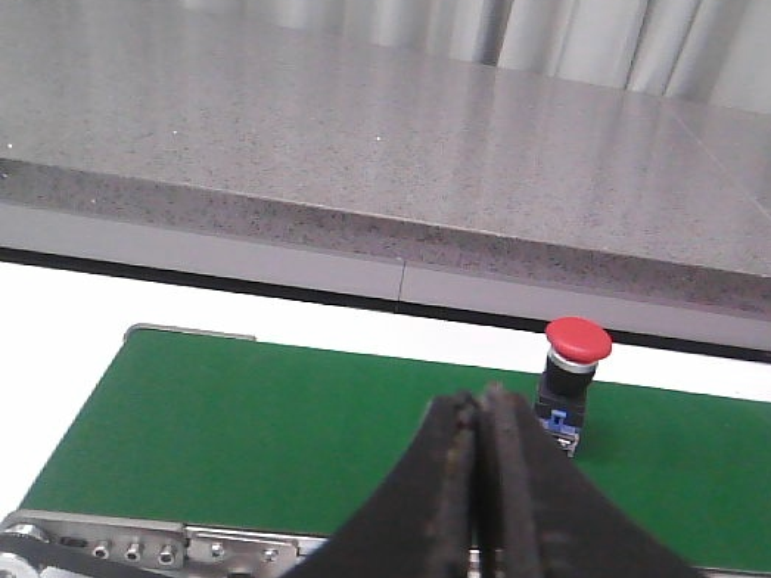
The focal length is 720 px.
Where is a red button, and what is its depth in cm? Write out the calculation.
Pixel: (578, 338)
Endpoints: (550, 340), (611, 340)
Size in the image = 611 - 550 = 61 px
Physical size ≈ 3.2 cm
Distance = focal length × physical size / size in the image = 720 × 3.2 / 61 = 37.8 cm
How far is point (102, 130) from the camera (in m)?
0.656
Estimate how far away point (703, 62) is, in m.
1.227
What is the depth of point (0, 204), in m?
0.596
